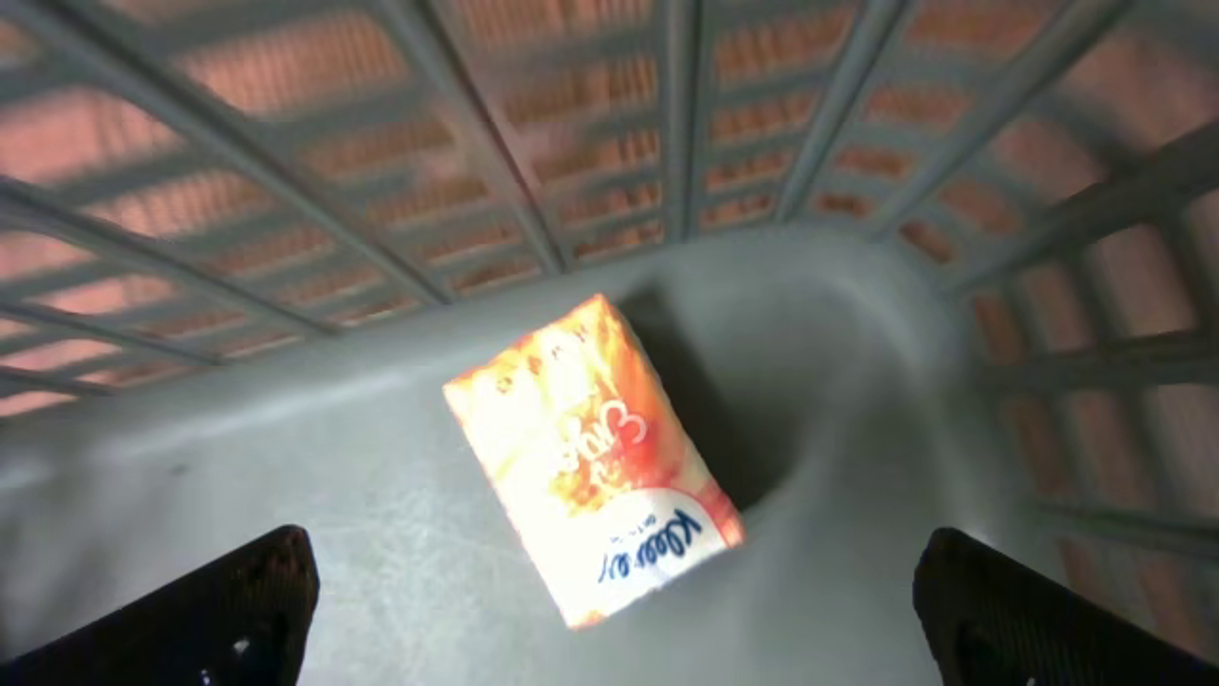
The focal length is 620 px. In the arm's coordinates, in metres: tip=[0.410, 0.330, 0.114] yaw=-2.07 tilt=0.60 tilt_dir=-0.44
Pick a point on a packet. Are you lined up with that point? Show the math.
Packet: pixel (619, 507)
Where the gripper would land if lowered straight down: (619, 512)
Gap right in the image ≈ 0.000 m
Gap up in the image ≈ 0.001 m
Image right, in the arm's axes = (cos(yaw), sin(yaw)) = (cos(-2.07), sin(-2.07)) = (-0.479, -0.878)
Image up, in the arm's axes = (-sin(yaw), cos(yaw)) = (0.878, -0.479)
Move = gap right * image right + gap up * image up = 0.000 * (-0.479, -0.878) + 0.001 * (0.878, -0.479) = (0.001, 0.000) m
Goal = tip + move = (0.410, 0.330) + (0.001, 0.000) = (0.411, 0.330) m
Distance to move = sqrt(0.001^2 + 0.000^2) = 0.001 m
Lined up (within 0.02 m)? 0.001 < 0.02, so yes
